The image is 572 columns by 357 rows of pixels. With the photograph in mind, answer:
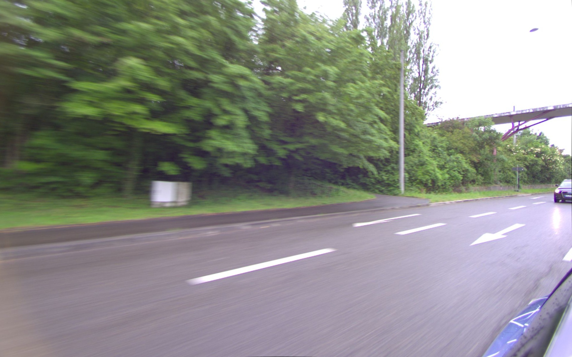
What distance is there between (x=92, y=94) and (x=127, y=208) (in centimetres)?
384

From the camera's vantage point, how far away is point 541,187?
1461 inches

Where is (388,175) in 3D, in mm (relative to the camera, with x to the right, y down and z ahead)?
(8781, 61, 24332)

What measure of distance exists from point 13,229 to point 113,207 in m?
3.26

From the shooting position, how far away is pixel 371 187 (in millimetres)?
24615

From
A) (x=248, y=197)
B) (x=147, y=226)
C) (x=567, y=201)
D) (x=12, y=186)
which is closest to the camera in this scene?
(x=147, y=226)

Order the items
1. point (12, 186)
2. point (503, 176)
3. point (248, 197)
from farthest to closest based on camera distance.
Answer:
point (503, 176) → point (248, 197) → point (12, 186)

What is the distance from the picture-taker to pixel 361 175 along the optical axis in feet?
81.5

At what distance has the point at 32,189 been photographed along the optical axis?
33.7 feet

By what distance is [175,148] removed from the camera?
13.3m

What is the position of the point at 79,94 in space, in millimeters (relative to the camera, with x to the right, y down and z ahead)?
(-5953, -2273, 8689)

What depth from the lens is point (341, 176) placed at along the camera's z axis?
26.3m

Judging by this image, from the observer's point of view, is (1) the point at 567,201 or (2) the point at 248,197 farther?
(1) the point at 567,201

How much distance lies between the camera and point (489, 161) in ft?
97.0

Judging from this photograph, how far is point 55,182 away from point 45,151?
1459mm

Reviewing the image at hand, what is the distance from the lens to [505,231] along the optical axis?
834 centimetres

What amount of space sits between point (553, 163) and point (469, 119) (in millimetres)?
17628

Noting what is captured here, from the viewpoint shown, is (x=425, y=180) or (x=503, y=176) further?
(x=503, y=176)

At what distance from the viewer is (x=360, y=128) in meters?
13.9

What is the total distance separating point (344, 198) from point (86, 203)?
1207cm

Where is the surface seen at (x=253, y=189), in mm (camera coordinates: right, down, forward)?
(-1540, 751, 16038)

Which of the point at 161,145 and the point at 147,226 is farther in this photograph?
the point at 161,145

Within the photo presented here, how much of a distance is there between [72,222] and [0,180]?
458 cm
